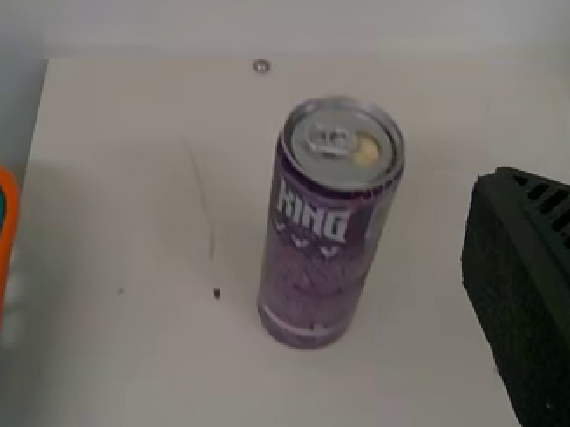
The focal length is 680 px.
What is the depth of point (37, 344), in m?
0.382
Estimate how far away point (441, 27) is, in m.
0.554
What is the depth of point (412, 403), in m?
0.374
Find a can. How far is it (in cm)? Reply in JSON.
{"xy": [339, 152], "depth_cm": 29.1}
